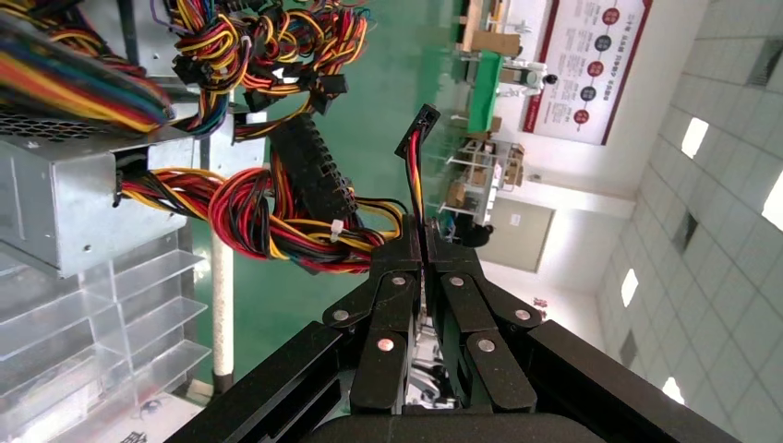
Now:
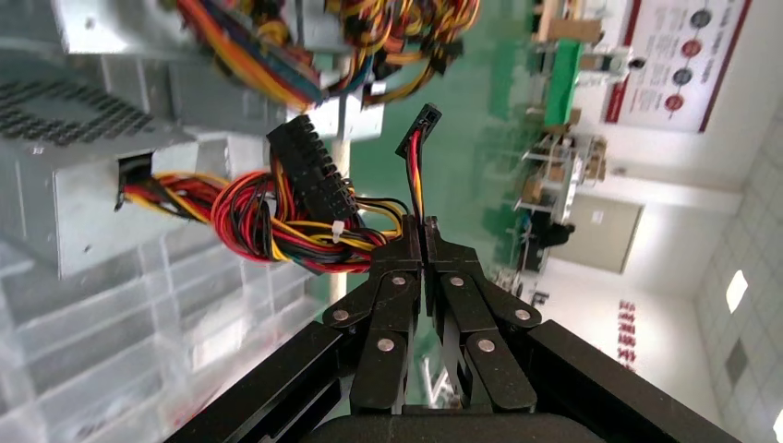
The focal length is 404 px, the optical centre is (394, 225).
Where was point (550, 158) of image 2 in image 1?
[473, 163]
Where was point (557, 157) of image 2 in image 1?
[479, 162]
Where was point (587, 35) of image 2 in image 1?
[507, 49]
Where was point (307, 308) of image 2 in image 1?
[187, 354]
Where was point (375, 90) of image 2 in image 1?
[251, 121]
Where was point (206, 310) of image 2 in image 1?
[34, 380]
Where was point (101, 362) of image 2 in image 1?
out of view
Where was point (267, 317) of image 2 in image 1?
[130, 373]
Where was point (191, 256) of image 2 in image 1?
[8, 317]
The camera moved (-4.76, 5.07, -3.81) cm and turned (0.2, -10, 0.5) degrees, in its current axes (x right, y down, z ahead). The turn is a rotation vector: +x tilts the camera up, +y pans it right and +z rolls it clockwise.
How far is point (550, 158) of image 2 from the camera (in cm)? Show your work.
In image 1: (473, 163)
Lens distortion: small
Without the rotation = (473, 163) rotated by (-0.2, 10, -0.5) degrees = (549, 160)
Disparity in y = 160 - 158 = 2 px, too small to triangulate
Depth by eye ≈ 623.4 cm
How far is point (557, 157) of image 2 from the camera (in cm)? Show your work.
In image 1: (479, 162)
Lens distortion: small
Without the rotation = (479, 162) rotated by (-0.2, 10, -0.5) degrees = (556, 159)
Disparity in y = 159 - 157 = 2 px, too small to triangulate
Depth by eye ≈ 629.5 cm
